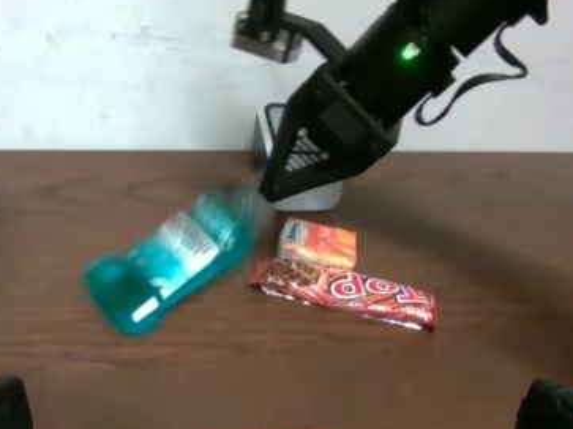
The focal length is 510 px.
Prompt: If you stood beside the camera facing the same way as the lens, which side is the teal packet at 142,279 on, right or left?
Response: left

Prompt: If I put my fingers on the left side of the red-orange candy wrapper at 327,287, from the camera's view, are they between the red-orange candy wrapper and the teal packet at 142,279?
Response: yes

